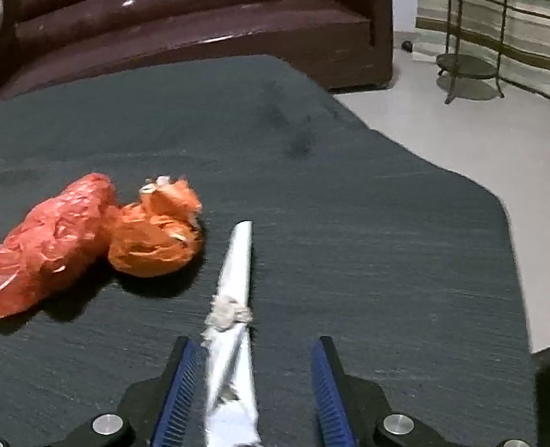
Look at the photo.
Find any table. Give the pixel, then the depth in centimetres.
(385,253), 17.8 cm
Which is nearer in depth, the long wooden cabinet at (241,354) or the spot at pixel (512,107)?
I don't see a long wooden cabinet.
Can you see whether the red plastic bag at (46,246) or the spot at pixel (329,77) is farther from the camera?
the spot at pixel (329,77)
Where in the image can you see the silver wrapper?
(232,344)
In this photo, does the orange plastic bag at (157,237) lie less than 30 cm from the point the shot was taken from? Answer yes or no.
yes
